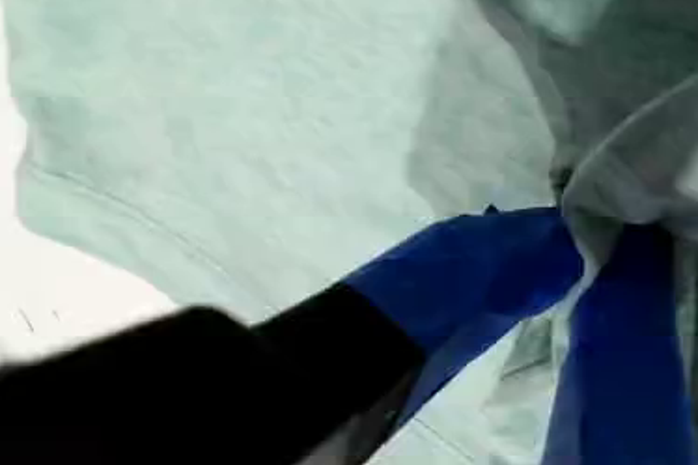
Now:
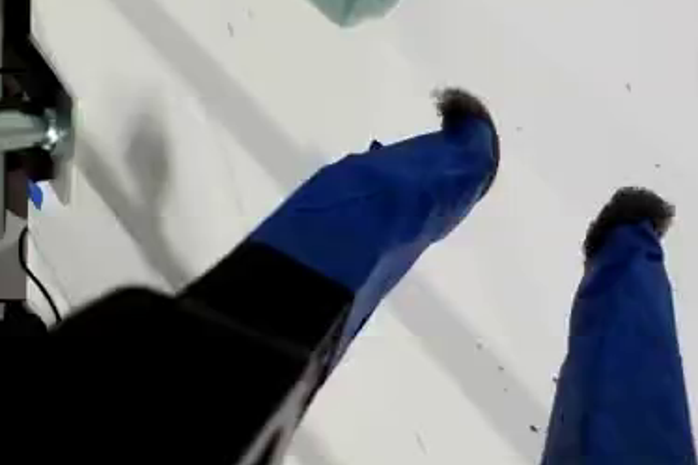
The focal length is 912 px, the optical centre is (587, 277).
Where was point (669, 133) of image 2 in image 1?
out of view
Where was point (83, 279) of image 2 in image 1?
out of view
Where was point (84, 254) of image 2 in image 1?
out of view
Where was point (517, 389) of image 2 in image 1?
out of view
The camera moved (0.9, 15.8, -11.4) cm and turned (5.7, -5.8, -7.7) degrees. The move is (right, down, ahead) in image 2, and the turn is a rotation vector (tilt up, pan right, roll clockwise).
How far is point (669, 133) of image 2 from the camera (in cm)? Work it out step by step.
Same point in image 1: out of view, so can't triangulate
Depth by eye ≈ 27.1 cm
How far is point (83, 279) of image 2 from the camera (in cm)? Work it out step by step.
Same point in image 1: out of view, so can't triangulate
Depth by eye ≈ 62.8 cm
